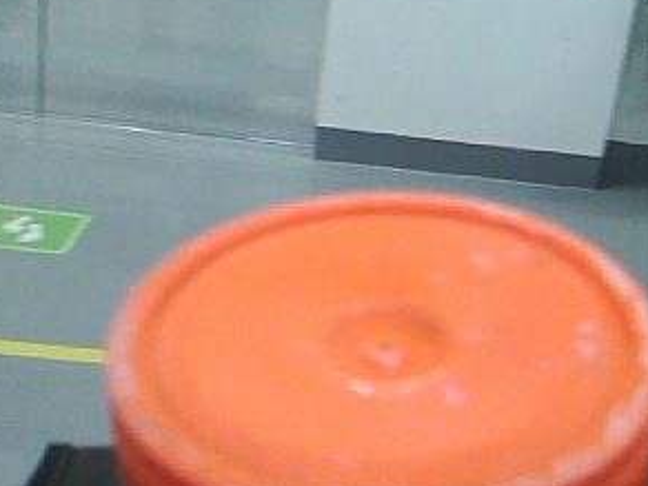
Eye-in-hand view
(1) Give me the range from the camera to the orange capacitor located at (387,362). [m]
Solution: 0.09m
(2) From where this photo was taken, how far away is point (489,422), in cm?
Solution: 8cm
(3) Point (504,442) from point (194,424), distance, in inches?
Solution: 1in
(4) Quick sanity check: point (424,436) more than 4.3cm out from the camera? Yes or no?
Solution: yes
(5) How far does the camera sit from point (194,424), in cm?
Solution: 8cm
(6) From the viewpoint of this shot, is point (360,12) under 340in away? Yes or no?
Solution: yes
